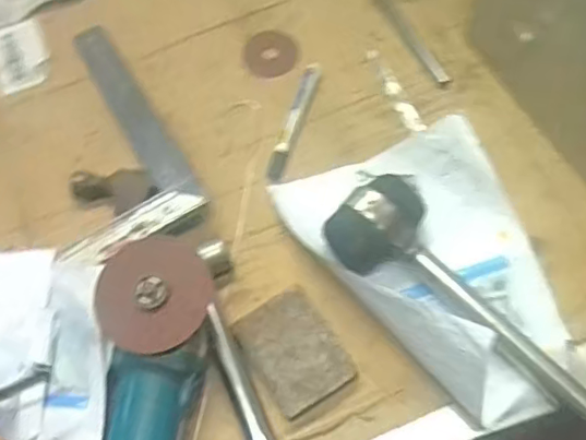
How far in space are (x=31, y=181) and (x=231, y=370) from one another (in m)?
0.300

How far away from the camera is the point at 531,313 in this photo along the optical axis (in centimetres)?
56.1

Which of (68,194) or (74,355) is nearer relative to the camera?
(74,355)

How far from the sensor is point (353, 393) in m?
0.545

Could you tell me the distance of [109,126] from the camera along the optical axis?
26.70 inches

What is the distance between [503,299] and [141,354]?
0.319 meters

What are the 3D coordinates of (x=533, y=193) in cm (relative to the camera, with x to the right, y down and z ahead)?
(23.8, -2.6, 62.5)

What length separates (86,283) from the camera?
546 mm

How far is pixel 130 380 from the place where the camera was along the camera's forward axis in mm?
509

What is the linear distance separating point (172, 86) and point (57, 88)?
0.132m

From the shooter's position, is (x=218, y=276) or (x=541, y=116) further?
(x=541, y=116)

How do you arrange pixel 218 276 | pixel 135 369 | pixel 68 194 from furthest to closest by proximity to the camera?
pixel 68 194 > pixel 218 276 > pixel 135 369

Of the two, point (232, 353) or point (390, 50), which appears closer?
point (232, 353)

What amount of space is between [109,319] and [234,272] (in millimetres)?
130

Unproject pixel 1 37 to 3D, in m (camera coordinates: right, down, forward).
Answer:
(-0.337, -0.211, 0.727)

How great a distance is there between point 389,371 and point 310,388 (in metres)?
0.073

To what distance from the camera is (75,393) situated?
0.535 meters

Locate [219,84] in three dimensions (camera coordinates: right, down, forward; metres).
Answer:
(-0.080, -0.148, 0.691)

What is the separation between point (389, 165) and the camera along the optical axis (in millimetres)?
631

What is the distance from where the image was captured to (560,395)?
0.526 meters

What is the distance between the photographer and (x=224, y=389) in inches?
21.45

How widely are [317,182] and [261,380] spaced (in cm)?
20.4

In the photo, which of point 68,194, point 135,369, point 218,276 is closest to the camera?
point 135,369
